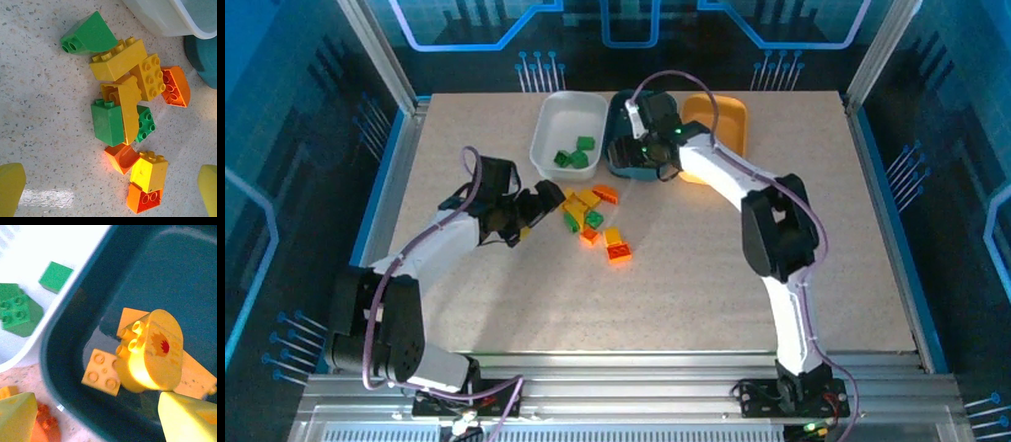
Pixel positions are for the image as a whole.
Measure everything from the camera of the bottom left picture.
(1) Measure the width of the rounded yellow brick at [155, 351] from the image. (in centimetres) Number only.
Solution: 5.2
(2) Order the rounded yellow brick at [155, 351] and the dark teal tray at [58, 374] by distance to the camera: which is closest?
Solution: rounded yellow brick
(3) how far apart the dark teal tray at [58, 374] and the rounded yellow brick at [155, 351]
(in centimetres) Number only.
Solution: 7.9
